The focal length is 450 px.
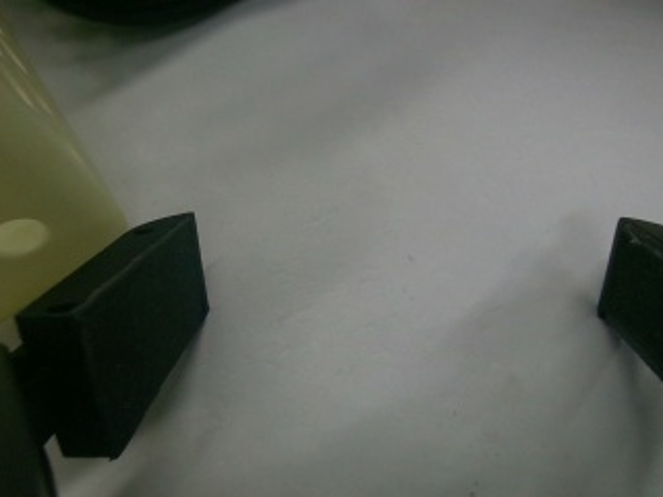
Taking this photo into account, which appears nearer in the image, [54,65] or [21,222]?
[21,222]

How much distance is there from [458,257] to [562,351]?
30 mm

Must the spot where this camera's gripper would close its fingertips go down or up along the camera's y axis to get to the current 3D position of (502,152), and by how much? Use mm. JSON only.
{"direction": "up", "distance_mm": 21}

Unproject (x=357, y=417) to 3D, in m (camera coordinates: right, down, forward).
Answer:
(0.005, 0.034, 0.090)

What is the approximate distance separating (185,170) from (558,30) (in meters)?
0.117

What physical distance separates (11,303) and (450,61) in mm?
123

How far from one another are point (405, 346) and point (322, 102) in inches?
2.75

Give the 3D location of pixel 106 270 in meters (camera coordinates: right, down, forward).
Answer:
(-0.034, 0.003, 0.072)

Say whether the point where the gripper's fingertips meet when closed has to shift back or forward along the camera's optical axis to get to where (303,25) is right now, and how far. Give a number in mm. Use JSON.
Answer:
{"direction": "forward", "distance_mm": 30}

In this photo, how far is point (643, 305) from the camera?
2.92 inches

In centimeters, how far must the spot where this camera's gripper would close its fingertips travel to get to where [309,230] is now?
2.0

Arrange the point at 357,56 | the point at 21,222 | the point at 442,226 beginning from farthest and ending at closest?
1. the point at 357,56
2. the point at 442,226
3. the point at 21,222

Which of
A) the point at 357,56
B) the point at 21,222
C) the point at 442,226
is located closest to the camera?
the point at 21,222

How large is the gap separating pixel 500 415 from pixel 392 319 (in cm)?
2.9

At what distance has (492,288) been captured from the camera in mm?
99

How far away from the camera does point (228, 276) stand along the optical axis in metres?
0.105

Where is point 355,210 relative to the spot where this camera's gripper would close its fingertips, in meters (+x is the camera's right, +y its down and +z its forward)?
(-0.009, -0.005, 0.003)

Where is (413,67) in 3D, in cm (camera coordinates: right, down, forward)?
(2.4, -5.2, 12.7)

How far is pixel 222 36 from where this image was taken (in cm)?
13.6

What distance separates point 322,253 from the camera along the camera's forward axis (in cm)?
10.5

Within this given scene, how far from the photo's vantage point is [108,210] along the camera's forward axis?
0.098 meters

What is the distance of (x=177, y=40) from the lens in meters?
0.136

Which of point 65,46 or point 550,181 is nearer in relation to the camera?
point 550,181

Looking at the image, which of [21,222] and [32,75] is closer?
[21,222]

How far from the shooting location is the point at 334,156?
4.57 inches

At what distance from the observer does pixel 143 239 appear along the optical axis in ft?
0.268

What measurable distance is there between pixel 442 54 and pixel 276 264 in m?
0.079
